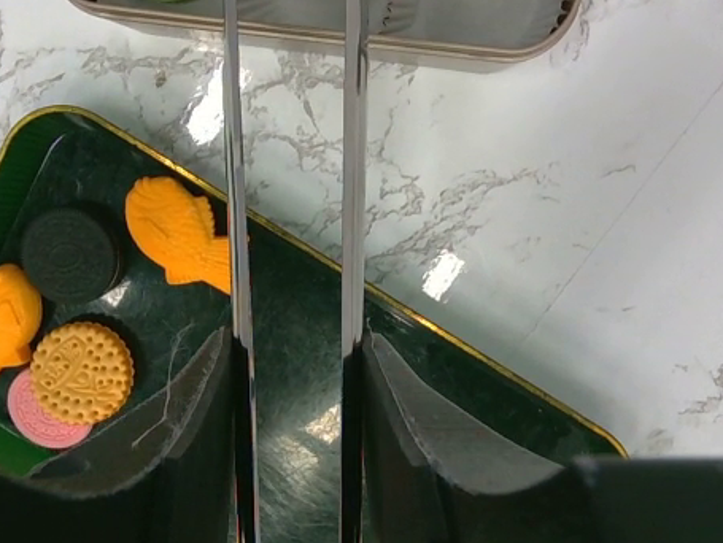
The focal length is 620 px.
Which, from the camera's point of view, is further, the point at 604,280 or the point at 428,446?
the point at 604,280

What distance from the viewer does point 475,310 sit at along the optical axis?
11.36 inches

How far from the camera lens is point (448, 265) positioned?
0.284 meters

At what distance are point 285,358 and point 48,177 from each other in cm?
13.8

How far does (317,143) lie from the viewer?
272mm

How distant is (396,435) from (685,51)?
9.56 inches

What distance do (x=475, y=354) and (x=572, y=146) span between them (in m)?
0.097

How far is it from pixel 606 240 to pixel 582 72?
0.238 feet

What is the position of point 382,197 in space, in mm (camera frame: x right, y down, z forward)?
(9, -33, 277)

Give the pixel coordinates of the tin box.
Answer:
(326, 43)

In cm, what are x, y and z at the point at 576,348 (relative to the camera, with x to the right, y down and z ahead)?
(9.7, 3.5, 29.2)

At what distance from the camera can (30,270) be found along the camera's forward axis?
27.0cm

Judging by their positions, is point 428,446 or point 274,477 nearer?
point 428,446

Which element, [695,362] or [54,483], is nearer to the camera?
[54,483]

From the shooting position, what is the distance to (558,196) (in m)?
0.276

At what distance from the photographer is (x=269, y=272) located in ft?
0.921

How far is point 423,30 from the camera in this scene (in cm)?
25.6

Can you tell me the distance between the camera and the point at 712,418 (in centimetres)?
29.8
